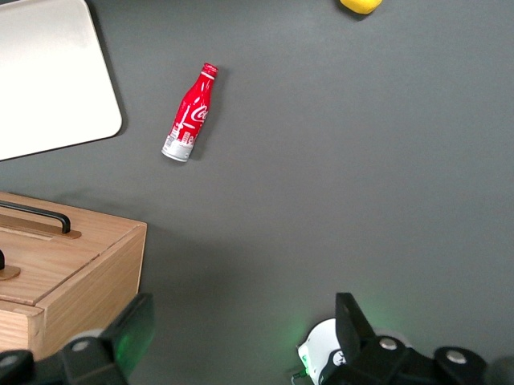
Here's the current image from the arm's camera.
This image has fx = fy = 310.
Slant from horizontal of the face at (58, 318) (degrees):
89
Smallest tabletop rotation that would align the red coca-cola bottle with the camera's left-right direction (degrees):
65
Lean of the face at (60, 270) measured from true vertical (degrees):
1
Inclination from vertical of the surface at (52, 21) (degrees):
89
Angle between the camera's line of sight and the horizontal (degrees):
77
